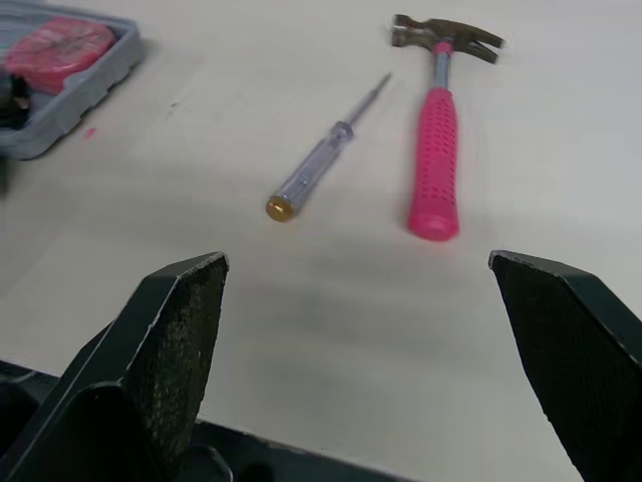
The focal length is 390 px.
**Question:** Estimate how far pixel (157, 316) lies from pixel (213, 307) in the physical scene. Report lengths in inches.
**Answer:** Close to 1.2 in.

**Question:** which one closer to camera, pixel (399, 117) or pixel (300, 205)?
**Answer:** Pixel (300, 205) is nearer the lens.

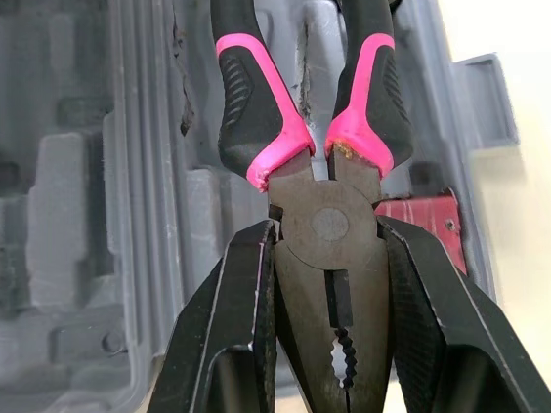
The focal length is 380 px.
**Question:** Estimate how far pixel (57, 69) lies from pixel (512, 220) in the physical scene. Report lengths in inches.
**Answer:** Close to 8.5 in.

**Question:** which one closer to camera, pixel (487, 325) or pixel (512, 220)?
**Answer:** Pixel (487, 325) is nearer the lens.

